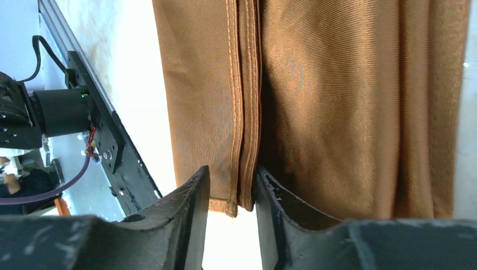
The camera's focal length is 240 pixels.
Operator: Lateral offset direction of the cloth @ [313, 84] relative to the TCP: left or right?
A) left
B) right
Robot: B)
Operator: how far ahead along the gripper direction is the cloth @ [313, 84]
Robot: 7 millimeters
